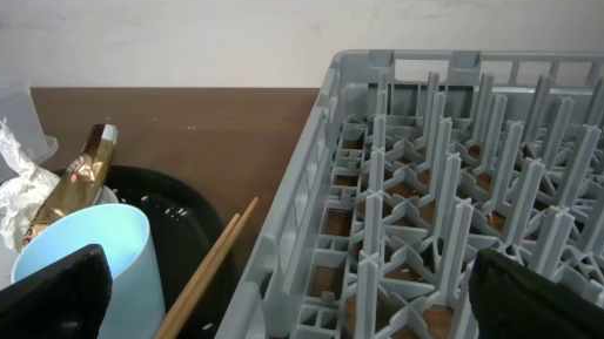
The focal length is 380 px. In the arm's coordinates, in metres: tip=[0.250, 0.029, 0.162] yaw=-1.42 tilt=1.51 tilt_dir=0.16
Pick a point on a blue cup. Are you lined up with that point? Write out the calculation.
Blue cup: at (134, 283)
Going straight down, the gripper lands: below the image
Error right in the image ≈ -0.098 m
Error up in the image ≈ 0.083 m
Image right, in the arm's axes = (cos(yaw), sin(yaw)) = (cos(-1.42), sin(-1.42)) = (0.150, -0.989)
Image up, in the arm's axes = (-sin(yaw), cos(yaw)) = (0.989, 0.150)
Move = error right · image right + error up · image up = -0.098 · (0.150, -0.989) + 0.083 · (0.989, 0.150) = (0.067, 0.109) m
Goal = tip + move = (0.250, 0.029) + (0.067, 0.109) = (0.317, 0.138) m
Length of the move = √(0.067² + 0.109²) = 0.128 m
Lined up (within 0.02 m)? 0.128 ≥ 0.02, so no
